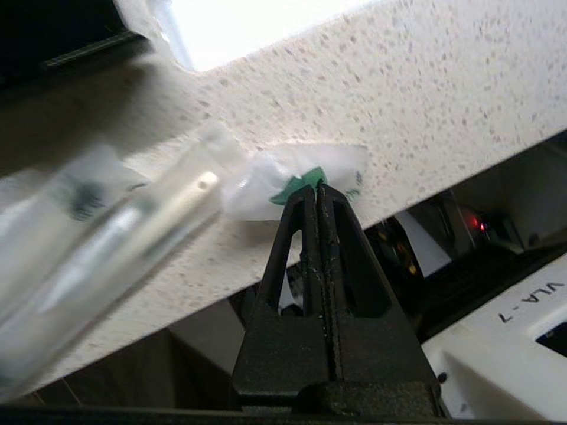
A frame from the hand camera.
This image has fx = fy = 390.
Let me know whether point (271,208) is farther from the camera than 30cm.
no
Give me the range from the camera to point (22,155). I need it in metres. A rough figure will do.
Somewhere near 0.21m.
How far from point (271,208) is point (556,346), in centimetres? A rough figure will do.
26cm or so.
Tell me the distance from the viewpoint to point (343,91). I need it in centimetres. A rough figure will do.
24cm, roughly.
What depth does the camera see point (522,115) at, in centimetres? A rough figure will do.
I'd say 26cm.
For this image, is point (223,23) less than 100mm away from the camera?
no
